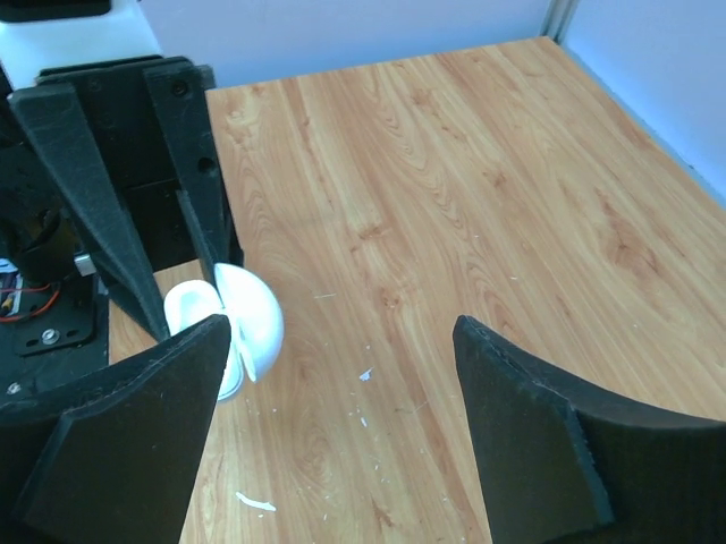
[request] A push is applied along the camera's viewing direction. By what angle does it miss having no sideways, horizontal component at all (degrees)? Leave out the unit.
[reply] 34
